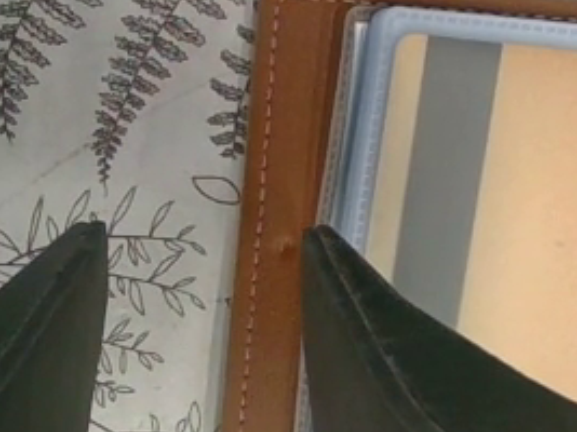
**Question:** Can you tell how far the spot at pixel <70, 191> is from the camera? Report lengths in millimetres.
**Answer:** 161

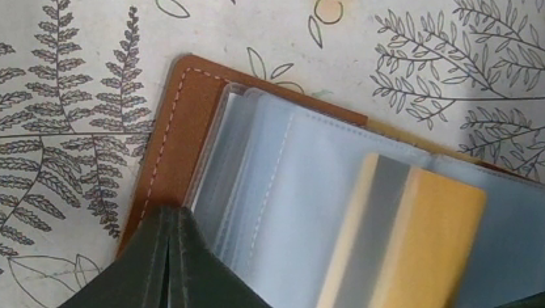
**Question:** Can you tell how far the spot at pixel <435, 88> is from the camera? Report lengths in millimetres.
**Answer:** 184

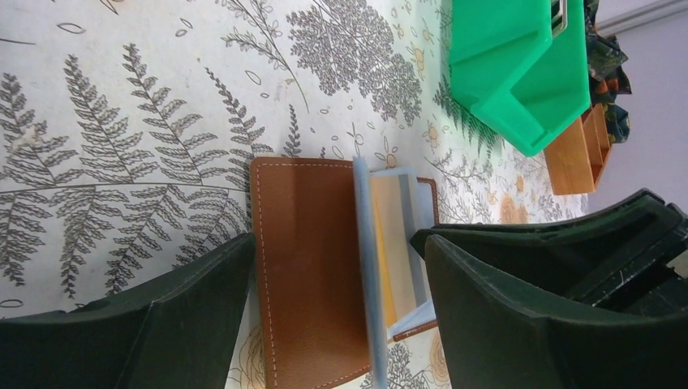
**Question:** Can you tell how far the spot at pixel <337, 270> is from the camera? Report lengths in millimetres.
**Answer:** 174

